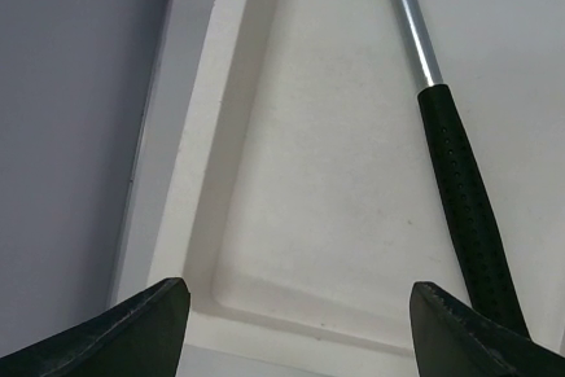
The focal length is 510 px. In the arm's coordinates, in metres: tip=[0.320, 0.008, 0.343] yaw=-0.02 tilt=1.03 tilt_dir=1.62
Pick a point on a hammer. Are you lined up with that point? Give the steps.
Hammer: pixel (467, 205)
Going straight down, the gripper lands at: (325, 295)
Gap right in the picture ≈ 0.063 m
Gap up in the picture ≈ 0.038 m
Picture right, in the arm's axes = (cos(yaw), sin(yaw)) = (cos(-0.02), sin(-0.02)) = (1.000, -0.020)
Picture up, in the arm's axes = (-sin(yaw), cos(yaw)) = (0.020, 1.000)
Move = gap right × picture right + gap up × picture up = 0.063 × (1.000, -0.020) + 0.038 × (0.020, 1.000) = (0.064, 0.037) m
Goal = tip + move = (0.320, 0.008) + (0.064, 0.037) = (0.384, 0.045) m
Length of the move = √(0.064² + 0.037²) = 0.074 m
Lined up (within 0.02 m)? 0.074 ≥ 0.02, so no
